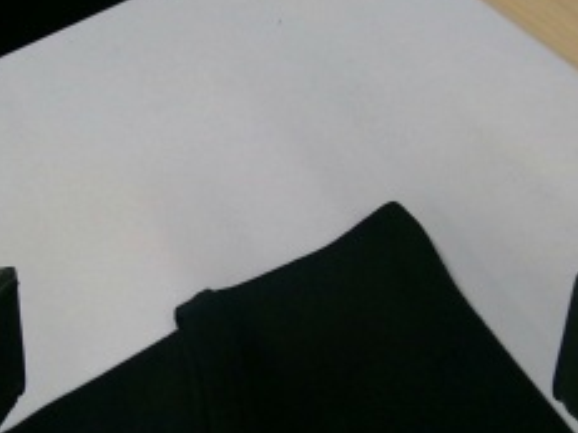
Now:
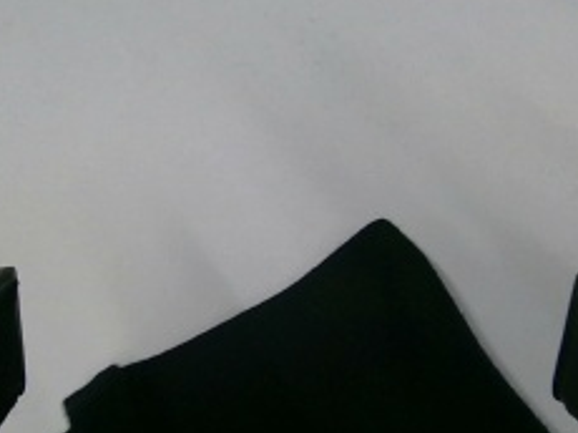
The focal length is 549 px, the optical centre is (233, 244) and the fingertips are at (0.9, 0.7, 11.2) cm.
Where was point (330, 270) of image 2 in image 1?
[353, 238]
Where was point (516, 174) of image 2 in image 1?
[489, 179]
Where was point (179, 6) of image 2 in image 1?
[249, 44]
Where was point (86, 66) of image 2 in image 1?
[178, 85]
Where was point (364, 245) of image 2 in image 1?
[379, 221]
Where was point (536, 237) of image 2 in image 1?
[500, 222]
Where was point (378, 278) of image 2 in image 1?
[388, 247]
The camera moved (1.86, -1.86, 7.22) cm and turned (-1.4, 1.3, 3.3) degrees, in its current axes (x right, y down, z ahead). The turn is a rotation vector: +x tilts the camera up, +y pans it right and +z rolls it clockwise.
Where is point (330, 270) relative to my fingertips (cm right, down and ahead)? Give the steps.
Match in image 1: (353, 238)
Lens distortion: small
Corrected for the turn = (353, 238) rotated by (1.4, -1.3, -3.3) degrees = (339, 218)
Shift in y = 218 - 270 = -52 px
Pixels from centre = 218 - 244 = -26 px
Depth = (focal length * move down - pixels from centre * move ahead) / shift = (549 * (-1.86) - (-26) * 7.22) / (-52) = (-1021.14 - (-187.72)) / (-52) = -833.42 / (-52) = 16.0 cm
Right of the camera = (x - centre x) * depth / focal length = (330 - 233) * 16.0 / 549 = 2.8 cm
Down from the camera = (y - centre y) * depth / focal length = (270 - 244) * 16.0 / 549 = 0.8 cm
Offset = (right, down, depth) - fingertips = (2.8, 0.8, 16.0) - (0.9, 0.7, 11.2) = (1.9, 0.1, 4.8) cm
Between the fingers? no
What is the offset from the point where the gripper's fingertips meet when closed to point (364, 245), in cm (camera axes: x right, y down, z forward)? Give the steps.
Match in image 1: (379, 221)
Lens distortion: small
Corrected for the turn = (379, 221) rotated by (1.4, -1.3, -3.3) degrees = (364, 200)
Shift in y = 200 - 245 = -45 px
Pixels from centre = 200 - 244 = -44 px
Depth = (focal length * move down - pixels from centre * move ahead) / shift = (549 * (-1.86) - (-44) * 7.22) / (-45) = (-1021.14 - (-317.68)) / (-45) = -703.46 / (-45) = 15.6 cm
Right of the camera = (x - centre x) * depth / focal length = (364 - 233) * 15.6 / 549 = 3.7 cm
Down from the camera = (y - centre y) * depth / focal length = (245 - 244) * 15.6 / 549 = 0.0 cm
Offset = (right, down, depth) - fingertips = (3.7, 0.0, 15.6) - (0.9, 0.7, 11.2) = (2.8, -0.7, 4.4) cm
Between the fingers? no
